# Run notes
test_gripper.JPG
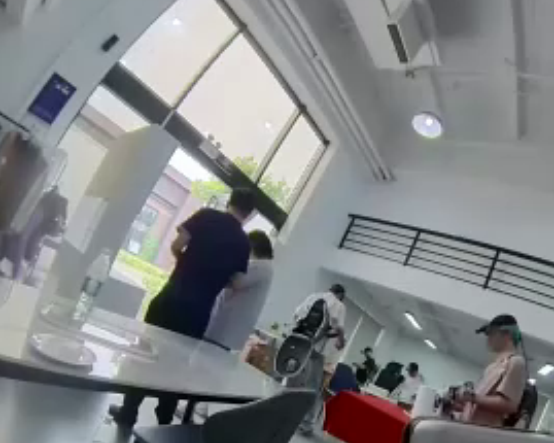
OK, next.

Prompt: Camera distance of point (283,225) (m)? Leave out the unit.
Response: 5.73

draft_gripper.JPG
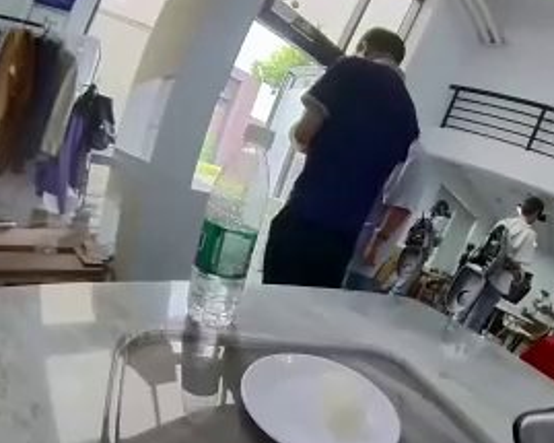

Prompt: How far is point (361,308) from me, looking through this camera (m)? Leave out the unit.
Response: 0.62

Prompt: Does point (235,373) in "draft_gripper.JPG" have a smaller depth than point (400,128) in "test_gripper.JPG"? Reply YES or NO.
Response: YES.

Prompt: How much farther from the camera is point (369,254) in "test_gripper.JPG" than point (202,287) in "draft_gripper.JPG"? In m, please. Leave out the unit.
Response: 5.41

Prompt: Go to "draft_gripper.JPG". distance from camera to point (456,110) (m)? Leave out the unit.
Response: 4.81

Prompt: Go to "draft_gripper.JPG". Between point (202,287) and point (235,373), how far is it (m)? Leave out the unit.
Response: 0.11

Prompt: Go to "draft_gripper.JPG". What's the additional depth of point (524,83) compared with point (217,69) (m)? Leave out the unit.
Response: 2.40

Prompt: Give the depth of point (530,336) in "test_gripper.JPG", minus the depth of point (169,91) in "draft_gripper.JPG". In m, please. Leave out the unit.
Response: 1.73

